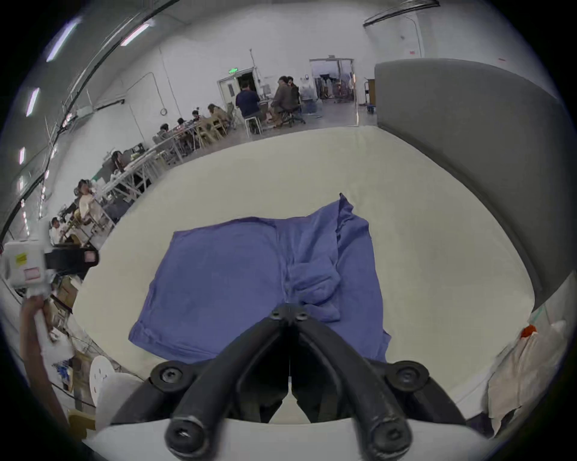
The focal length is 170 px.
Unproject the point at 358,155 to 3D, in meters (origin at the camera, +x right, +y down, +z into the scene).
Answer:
(0.321, -0.346, 0.691)

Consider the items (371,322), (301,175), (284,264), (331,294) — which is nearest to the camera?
(371,322)

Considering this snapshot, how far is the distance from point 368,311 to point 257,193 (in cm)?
51.4

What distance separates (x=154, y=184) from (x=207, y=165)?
0.598m

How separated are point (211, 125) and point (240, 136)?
1.117 metres

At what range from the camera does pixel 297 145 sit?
3.036 ft

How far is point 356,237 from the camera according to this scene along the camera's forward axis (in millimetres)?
353

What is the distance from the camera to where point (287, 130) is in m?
3.390

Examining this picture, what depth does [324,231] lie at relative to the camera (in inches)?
15.19

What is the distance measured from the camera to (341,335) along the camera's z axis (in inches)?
9.04

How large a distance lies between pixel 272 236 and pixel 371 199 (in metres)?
0.305

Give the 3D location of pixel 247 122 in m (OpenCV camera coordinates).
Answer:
(-0.948, -2.481, 3.357)

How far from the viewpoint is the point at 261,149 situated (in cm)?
99.7

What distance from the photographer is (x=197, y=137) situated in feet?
13.323

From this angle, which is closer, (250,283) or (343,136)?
(250,283)

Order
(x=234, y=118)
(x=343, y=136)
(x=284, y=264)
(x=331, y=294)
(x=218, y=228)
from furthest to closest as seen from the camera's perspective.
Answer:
(x=234, y=118)
(x=343, y=136)
(x=218, y=228)
(x=284, y=264)
(x=331, y=294)

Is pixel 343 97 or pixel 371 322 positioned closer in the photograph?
pixel 371 322

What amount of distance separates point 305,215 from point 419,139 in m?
0.790

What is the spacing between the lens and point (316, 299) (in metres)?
0.287

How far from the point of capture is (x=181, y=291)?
1.182 feet

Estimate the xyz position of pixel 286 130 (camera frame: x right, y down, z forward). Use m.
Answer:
(-0.042, -2.234, 3.400)

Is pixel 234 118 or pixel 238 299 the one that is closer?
pixel 238 299

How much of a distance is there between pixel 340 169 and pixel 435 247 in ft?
1.467
